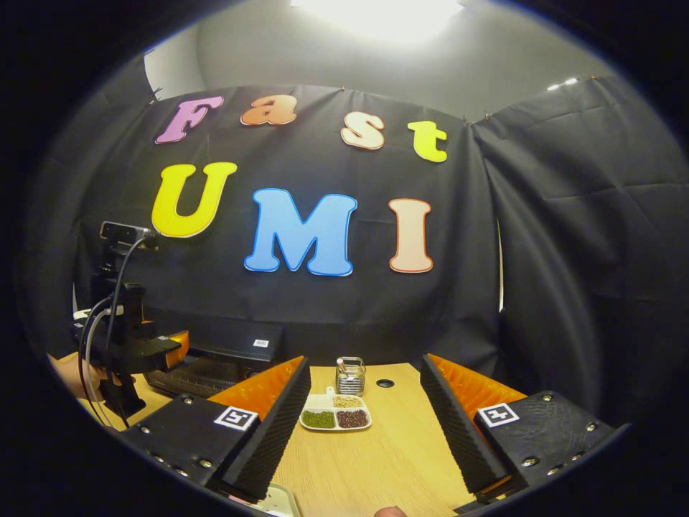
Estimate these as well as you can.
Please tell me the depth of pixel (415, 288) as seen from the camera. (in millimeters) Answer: About 781 mm
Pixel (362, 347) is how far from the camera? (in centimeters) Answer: About 72.8 cm
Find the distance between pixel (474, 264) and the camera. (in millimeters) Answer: About 824 mm
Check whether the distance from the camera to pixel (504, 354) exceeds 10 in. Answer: Yes
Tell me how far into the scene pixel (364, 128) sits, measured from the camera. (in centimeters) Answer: About 83.3 cm
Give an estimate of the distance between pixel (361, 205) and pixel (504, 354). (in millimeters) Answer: About 931 mm
